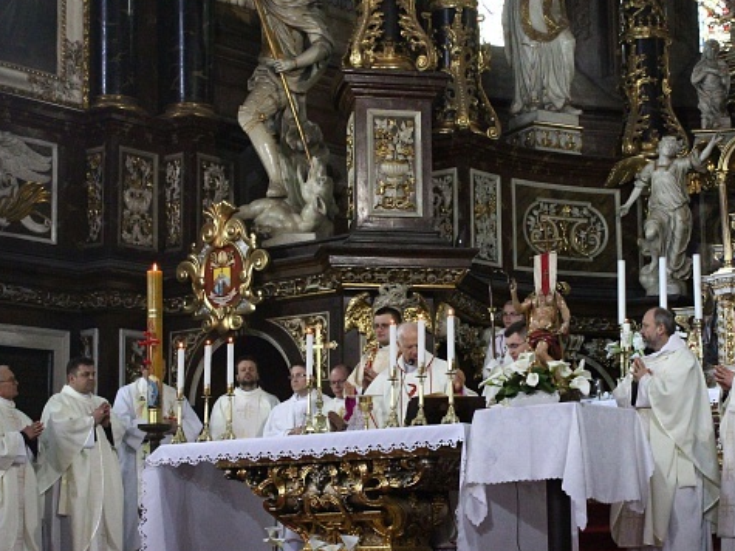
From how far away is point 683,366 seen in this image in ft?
33.8

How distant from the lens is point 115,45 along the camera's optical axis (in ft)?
53.1

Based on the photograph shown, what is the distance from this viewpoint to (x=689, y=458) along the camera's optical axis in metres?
10.3

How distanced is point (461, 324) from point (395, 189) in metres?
1.41

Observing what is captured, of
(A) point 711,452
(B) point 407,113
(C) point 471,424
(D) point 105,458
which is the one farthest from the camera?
(B) point 407,113

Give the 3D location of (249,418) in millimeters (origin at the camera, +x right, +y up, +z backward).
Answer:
(-965, -1175, -13217)

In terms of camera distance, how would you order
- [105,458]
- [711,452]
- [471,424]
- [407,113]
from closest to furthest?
[471,424] → [711,452] → [105,458] → [407,113]

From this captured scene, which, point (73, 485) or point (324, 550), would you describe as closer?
point (324, 550)

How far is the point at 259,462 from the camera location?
9.55m

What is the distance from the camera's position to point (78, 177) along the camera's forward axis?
16017 mm

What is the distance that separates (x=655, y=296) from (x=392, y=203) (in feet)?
11.0

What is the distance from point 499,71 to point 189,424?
6.77 m

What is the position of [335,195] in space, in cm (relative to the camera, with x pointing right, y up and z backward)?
(-33, 80, -1623)

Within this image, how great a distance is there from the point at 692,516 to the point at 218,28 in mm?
8801

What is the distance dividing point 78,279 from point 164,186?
139cm

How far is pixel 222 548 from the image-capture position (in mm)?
10822

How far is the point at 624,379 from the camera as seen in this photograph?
10.7 m

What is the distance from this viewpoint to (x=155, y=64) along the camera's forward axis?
16652 mm

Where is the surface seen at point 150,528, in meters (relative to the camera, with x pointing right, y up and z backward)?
(-1.38, -1.61, -10.26)

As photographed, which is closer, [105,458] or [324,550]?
[324,550]

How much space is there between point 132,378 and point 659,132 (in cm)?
626

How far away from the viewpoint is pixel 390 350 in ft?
30.1

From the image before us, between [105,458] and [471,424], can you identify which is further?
[105,458]
